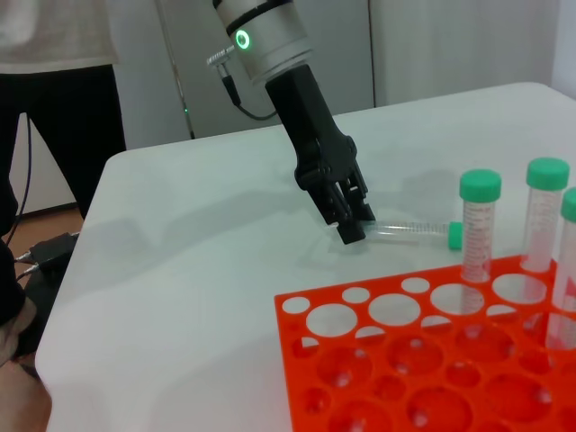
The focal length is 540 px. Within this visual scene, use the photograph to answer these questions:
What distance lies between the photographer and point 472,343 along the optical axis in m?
0.303

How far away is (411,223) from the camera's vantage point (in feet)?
1.675

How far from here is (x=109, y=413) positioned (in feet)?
1.165

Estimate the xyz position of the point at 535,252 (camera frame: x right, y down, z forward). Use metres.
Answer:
(0.143, 0.021, 0.326)

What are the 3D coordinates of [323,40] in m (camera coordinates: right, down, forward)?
(0.097, -0.583, 1.796)

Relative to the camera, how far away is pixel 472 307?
32.4 centimetres

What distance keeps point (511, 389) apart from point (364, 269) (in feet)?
0.643

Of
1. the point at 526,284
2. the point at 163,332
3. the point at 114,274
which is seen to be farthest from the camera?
the point at 114,274

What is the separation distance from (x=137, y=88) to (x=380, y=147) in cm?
135.7

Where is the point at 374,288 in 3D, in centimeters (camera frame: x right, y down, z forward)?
(5.1, 4.4, 34.1)

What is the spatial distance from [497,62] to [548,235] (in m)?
0.758

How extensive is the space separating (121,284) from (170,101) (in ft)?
4.887

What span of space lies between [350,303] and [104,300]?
0.758 ft

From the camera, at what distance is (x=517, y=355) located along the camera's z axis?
285mm

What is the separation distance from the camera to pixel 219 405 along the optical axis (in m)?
0.351

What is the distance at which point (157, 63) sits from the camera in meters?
1.795

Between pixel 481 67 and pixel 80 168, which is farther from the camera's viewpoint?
pixel 80 168

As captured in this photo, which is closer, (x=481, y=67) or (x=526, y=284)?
(x=526, y=284)

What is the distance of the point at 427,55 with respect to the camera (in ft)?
4.317

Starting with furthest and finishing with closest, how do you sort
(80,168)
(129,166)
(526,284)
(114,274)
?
(80,168) > (129,166) > (114,274) > (526,284)

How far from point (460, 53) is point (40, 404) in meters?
1.350

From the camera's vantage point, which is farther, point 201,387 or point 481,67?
point 481,67

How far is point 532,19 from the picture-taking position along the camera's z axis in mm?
841
